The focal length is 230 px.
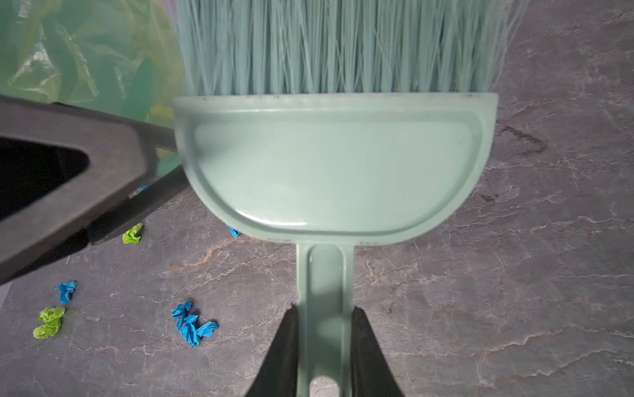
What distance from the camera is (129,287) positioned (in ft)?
1.237

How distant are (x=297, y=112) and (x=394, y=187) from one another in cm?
4.4

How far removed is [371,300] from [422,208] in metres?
0.185

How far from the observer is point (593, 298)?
0.604ft

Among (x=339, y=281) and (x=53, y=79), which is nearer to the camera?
(x=339, y=281)

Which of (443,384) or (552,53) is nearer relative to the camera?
(443,384)

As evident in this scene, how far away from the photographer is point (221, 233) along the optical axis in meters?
0.338

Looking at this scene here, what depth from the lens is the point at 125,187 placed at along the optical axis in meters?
0.070

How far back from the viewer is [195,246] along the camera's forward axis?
0.350 meters

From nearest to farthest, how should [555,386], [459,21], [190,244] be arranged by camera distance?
[459,21] → [555,386] → [190,244]

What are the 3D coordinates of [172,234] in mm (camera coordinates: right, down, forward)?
(-223, 52, 373)

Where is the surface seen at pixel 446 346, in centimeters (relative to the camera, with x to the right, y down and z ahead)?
(11.6, 12.3, 21.1)

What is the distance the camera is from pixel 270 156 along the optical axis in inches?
3.50

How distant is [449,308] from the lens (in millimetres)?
218

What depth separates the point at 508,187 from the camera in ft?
0.736

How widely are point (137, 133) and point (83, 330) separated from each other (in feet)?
1.619

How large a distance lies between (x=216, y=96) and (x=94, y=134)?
38 millimetres
